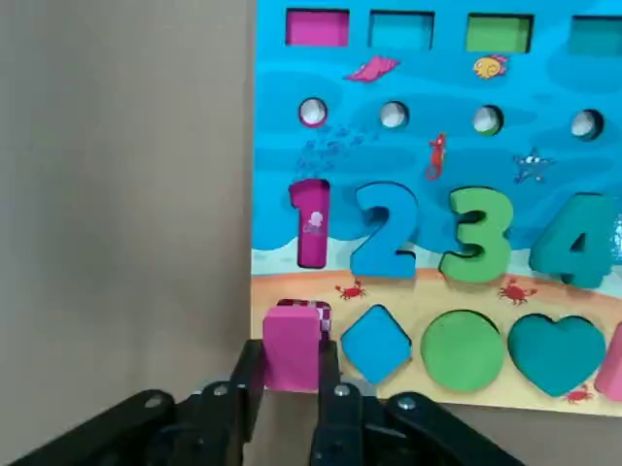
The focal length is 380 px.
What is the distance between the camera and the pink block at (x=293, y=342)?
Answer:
The depth of the pink block at (x=293, y=342) is 5.8 inches.
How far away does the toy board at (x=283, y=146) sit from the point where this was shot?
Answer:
Looking through the camera, the toy board at (x=283, y=146) is about 6.2 inches away.
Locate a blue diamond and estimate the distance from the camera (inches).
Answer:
(x=376, y=344), 6.5 inches
